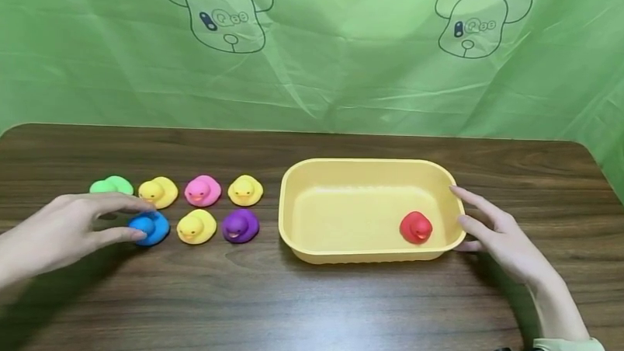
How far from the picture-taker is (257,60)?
0.511 meters

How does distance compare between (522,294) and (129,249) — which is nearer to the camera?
(522,294)

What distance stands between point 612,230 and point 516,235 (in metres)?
0.259

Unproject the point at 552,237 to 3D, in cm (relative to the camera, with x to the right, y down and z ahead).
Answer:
(36.6, 10.6, 49.4)

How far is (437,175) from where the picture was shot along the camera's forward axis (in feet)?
1.674

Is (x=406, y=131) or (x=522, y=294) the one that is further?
(x=406, y=131)

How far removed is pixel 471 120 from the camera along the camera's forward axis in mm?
598

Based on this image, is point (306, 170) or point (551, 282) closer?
point (551, 282)

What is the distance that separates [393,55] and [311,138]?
22.0cm

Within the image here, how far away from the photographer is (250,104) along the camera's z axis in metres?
0.596

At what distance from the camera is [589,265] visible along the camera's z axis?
1.539ft

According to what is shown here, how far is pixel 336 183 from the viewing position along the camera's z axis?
529 mm

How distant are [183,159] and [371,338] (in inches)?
15.95

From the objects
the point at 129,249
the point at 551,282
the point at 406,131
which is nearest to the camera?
the point at 551,282

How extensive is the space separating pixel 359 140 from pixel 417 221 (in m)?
0.225

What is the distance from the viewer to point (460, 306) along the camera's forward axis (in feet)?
1.442

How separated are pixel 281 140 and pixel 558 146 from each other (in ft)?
1.742

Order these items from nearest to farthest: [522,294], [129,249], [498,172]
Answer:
[522,294] → [129,249] → [498,172]

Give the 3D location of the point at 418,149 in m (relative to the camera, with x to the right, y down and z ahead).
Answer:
(0.191, -0.052, 0.628)

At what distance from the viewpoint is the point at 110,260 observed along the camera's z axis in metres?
0.502

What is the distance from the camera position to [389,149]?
24.58 inches

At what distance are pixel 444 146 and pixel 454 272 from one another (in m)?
0.272

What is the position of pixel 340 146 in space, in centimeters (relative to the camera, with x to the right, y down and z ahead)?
(4.9, -5.5, 62.8)
